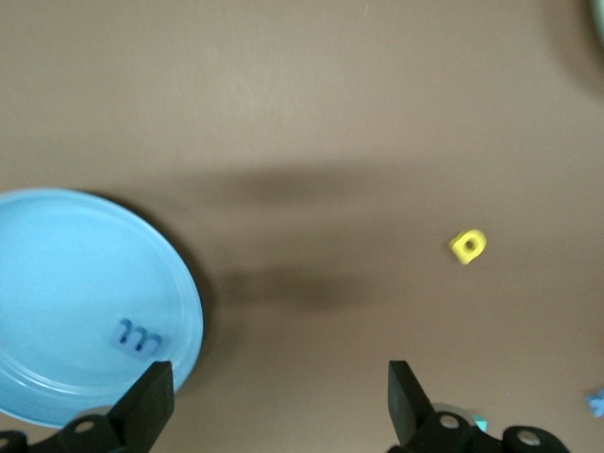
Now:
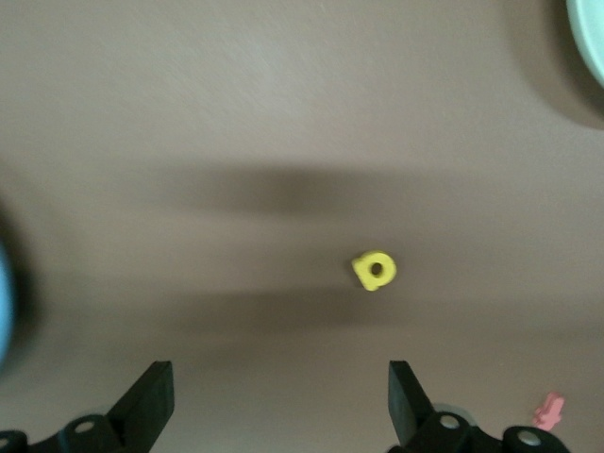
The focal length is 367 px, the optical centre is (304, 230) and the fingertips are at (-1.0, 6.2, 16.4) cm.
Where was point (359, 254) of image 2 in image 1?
[455, 234]
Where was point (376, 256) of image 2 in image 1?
[469, 233]
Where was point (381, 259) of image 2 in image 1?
[474, 235]
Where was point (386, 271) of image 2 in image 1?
[478, 244]
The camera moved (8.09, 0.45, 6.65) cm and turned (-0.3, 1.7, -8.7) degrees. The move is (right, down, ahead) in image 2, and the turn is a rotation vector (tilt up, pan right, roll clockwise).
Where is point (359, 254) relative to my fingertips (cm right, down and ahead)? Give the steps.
Same point in image 1: (455, 234)
Lens distortion: small
With the camera's turn undone = (455, 234) rotated by (0.3, -1.7, 8.7) degrees = (440, 254)
Shift in x = 440 - 359 = 81 px
Pixels from centre = 440 - 304 = 136 px
Depth = (focal length × move right - pixels from centre × move ahead) / shift = (367 × 8.09 - 136 × 6.65) / 81 = (2969.03 - 904.4) / 81 = 2064.63 / 81 = 25.5 cm
Right of the camera = (x - centre x) × depth / focal length = (359 - 304) × 25.5 / 367 = 3.8 cm
Down from the camera = (y - centre y) × depth / focal length = (254 - 230) × 25.5 / 367 = 1.7 cm
Offset = (right, down, depth) - fingertips = (3.8, 1.7, 25.5) - (-1.0, 6.2, 16.4) = (4.8, -4.5, 9.1) cm
Would the fingertips close on that exact spot? no
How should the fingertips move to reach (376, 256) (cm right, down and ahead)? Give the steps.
Same point in image 1: (469, 233)
Lens distortion: small
With the camera's turn undone = (469, 233) rotated by (0.3, -1.7, 8.7) degrees = (454, 255)
Shift in x = 454 - 376 = 78 px
Pixels from centre = 454 - 304 = 150 px
Depth = (focal length × move right - pixels from centre × move ahead) / shift = (367 × 8.09 - 150 × 6.65) / 78 = (2969.03 - 997.5) / 78 = 1971.53 / 78 = 25.3 cm
Right of the camera = (x - centre x) × depth / focal length = (376 - 304) × 25.3 / 367 = 5.0 cm
Down from the camera = (y - centre y) × depth / focal length = (256 - 230) × 25.3 / 367 = 1.8 cm
Offset = (right, down, depth) - fingertips = (5.0, 1.8, 25.3) - (-1.0, 6.2, 16.4) = (6.0, -4.4, 8.9) cm
Would the fingertips close on that exact spot? no
